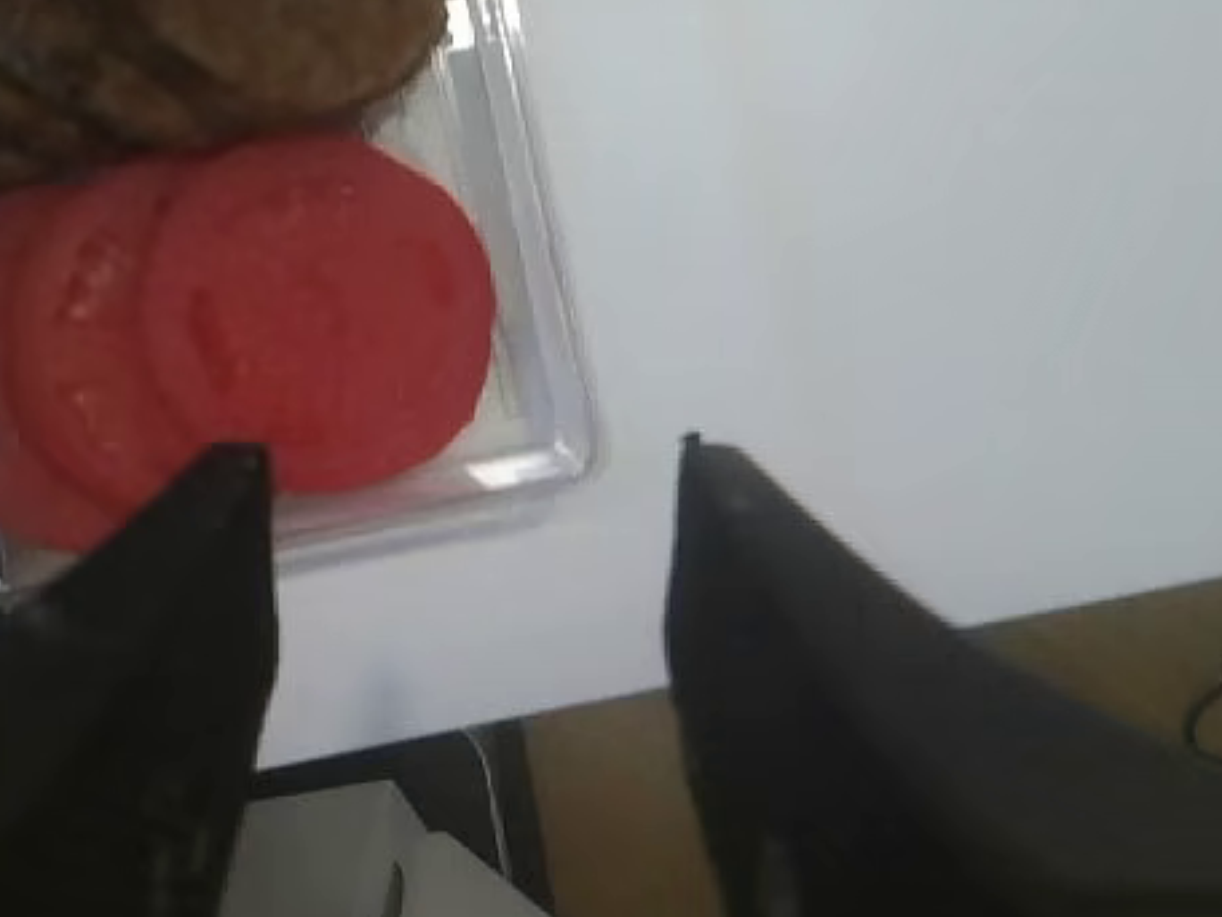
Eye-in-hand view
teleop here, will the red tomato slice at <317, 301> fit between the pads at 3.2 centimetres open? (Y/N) N
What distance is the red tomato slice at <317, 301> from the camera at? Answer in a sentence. The camera is separated from the red tomato slice at <317, 301> by 11.3 inches.
